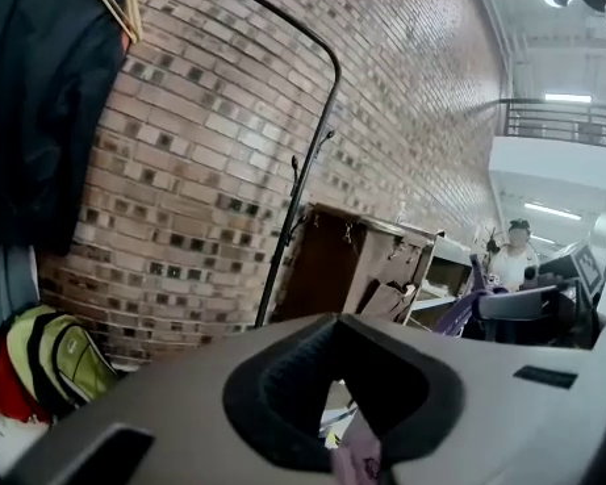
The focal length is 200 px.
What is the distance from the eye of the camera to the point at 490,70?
153.3cm

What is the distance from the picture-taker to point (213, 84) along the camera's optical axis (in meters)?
0.552

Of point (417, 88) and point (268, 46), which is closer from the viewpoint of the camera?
point (268, 46)

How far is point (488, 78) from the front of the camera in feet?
5.001

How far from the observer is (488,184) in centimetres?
243.5

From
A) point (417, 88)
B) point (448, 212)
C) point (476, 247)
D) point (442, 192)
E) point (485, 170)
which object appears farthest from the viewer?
point (476, 247)

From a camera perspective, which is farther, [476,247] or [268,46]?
[476,247]

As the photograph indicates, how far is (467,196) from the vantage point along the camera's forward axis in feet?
6.426

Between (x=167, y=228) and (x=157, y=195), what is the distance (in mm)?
119

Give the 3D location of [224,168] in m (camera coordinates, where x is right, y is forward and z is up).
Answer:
(-0.293, 0.683, 0.260)

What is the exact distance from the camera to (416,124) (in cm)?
107.1

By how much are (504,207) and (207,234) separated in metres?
5.819

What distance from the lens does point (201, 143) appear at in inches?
24.31

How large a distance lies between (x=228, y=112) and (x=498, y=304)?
0.850 m

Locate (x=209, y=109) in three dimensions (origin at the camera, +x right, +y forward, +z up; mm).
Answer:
(-341, 583, 445)

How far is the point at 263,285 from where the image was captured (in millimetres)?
934

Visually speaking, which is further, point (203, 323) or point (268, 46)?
point (203, 323)

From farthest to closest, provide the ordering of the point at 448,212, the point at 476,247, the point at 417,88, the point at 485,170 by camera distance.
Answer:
1. the point at 476,247
2. the point at 485,170
3. the point at 448,212
4. the point at 417,88

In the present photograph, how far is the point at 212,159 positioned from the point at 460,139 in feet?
7.297

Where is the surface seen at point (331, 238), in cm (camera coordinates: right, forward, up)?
(10.6, 73.2, 1.4)

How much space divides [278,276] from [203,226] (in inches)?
15.88

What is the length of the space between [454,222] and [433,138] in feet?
3.955

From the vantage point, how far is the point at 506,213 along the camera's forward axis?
10.834ft
